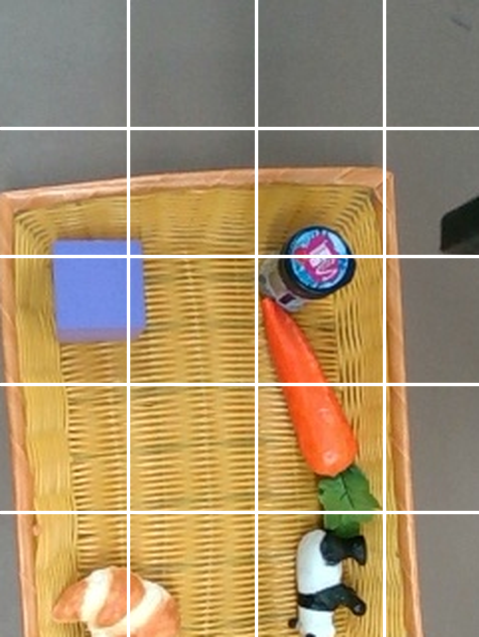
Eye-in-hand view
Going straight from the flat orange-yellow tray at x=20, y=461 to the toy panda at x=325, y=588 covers ten inches.
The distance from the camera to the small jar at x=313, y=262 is twenty-one inches.
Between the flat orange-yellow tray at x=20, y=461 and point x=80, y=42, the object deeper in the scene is point x=80, y=42.
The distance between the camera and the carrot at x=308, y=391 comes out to twenty-three inches.
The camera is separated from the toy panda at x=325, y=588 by twenty-two inches.
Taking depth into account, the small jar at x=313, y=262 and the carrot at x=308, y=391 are four inches apart.
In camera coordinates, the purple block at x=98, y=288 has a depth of twenty-one inches.
